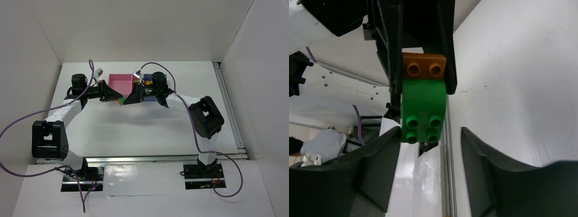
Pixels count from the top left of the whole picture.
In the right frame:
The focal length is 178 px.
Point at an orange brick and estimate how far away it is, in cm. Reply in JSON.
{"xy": [423, 65], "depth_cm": 12.4}
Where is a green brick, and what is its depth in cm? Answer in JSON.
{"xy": [423, 106], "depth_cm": 12.4}
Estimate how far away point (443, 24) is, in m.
0.13
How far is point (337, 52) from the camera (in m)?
0.65
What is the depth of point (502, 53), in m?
0.38
